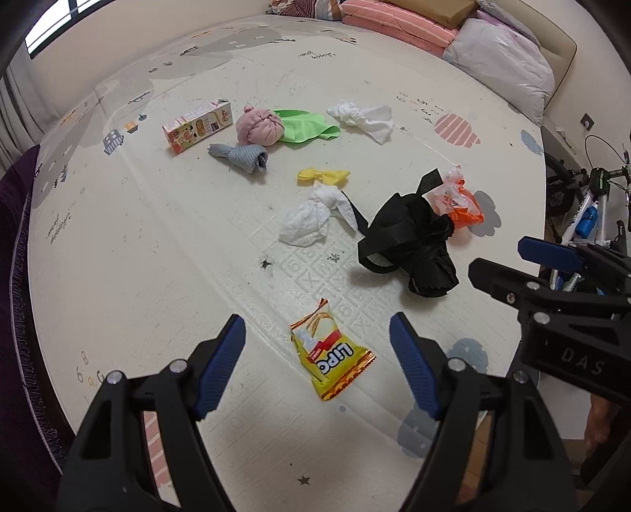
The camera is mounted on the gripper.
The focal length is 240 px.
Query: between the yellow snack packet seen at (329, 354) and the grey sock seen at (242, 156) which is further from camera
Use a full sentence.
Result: Of the yellow snack packet seen at (329, 354) and the grey sock seen at (242, 156), the one with the larger depth is the grey sock.
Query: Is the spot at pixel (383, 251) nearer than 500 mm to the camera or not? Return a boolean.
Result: true
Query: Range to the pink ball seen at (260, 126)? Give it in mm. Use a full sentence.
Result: The distance from the camera to the pink ball seen at (260, 126) is 310 mm.
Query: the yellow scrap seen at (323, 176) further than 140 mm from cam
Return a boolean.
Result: true
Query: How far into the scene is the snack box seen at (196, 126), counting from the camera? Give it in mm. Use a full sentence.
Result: The snack box seen at (196, 126) sits 324 mm from the camera.
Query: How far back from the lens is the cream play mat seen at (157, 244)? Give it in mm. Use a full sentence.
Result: The cream play mat seen at (157, 244) lies at roughly 266 mm from the camera.
